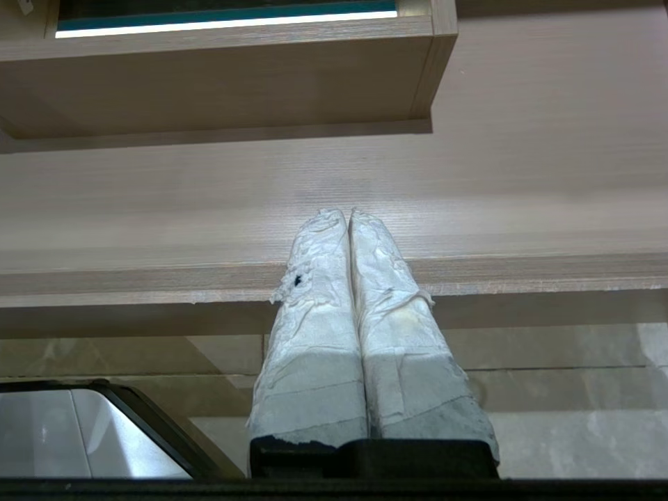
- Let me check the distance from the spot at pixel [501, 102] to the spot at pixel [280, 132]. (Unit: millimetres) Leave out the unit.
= 215
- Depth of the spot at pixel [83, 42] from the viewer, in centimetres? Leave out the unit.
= 33.5
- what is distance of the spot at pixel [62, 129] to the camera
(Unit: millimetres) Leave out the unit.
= 428
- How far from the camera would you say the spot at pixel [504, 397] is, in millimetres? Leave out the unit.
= 620
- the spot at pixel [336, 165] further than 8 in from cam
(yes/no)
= Yes.
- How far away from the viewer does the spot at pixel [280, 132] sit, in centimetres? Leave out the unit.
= 44.2
